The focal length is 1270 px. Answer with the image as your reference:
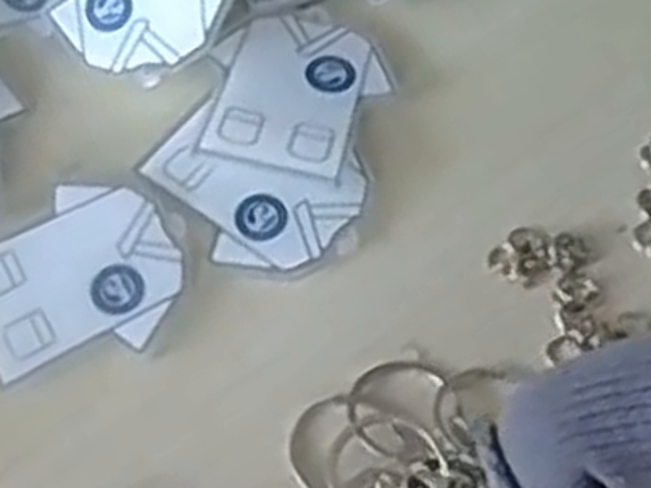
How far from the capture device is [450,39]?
1.075 feet

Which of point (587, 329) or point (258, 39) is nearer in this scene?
point (587, 329)

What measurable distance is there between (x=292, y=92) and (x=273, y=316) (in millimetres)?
59

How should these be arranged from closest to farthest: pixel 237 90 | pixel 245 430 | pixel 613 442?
pixel 613 442
pixel 245 430
pixel 237 90

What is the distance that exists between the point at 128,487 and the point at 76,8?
123 mm

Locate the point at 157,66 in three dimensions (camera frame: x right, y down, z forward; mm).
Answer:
(-43, -45, 316)

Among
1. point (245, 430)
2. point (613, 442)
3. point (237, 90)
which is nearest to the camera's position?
point (613, 442)

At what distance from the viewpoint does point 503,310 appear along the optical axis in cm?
29.5

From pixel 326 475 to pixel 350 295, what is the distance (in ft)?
0.14

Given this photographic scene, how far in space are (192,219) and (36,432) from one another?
0.06 m

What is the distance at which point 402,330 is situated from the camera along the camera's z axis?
0.958 feet

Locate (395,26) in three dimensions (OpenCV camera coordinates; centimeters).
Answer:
(1.8, -5.6, 32.9)

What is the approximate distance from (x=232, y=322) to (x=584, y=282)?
0.261 ft

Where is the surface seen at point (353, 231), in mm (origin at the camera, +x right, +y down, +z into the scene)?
(6, -3, 302)

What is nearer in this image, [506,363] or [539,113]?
[506,363]

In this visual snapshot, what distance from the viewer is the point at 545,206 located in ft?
1.01

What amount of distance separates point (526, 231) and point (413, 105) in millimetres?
43

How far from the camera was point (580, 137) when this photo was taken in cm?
31.6

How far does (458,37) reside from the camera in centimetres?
32.8

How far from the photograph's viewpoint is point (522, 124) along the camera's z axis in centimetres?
31.7

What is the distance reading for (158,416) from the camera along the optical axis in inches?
11.08

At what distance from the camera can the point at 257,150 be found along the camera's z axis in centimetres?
30.4

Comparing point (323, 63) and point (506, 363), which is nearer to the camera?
point (506, 363)
